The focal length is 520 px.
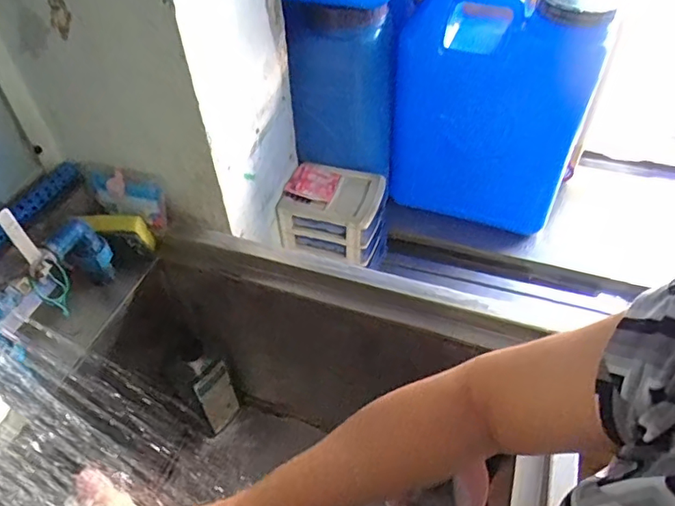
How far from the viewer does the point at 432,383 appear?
1.344 ft

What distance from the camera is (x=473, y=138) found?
1.077m

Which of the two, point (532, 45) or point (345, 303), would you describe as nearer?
point (345, 303)

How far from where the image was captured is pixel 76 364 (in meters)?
0.650

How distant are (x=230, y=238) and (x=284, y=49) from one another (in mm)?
308

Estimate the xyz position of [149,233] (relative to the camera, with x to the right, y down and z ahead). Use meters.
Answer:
(-0.261, -0.027, 0.714)

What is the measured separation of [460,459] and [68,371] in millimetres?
494

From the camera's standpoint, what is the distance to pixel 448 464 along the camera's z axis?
403 mm

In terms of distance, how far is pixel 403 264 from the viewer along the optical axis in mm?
1048

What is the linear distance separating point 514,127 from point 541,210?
31.6 cm

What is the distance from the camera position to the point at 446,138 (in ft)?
3.525

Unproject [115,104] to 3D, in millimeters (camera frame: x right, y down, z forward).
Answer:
(-281, -187, 651)

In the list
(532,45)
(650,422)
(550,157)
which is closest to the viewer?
(650,422)

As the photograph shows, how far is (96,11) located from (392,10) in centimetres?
48.3

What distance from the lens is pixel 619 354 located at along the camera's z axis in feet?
0.940

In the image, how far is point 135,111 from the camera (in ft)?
2.123

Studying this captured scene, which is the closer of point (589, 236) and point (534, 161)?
point (534, 161)

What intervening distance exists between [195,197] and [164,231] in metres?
0.069

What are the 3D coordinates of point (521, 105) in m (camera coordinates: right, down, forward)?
(0.356, -0.285, 0.998)

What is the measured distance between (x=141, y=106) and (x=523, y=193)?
0.909 metres

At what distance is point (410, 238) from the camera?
3.695 feet

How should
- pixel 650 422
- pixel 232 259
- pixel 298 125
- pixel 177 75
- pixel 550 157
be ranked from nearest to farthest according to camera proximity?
pixel 650 422
pixel 177 75
pixel 232 259
pixel 298 125
pixel 550 157

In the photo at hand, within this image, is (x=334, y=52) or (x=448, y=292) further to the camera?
(x=334, y=52)
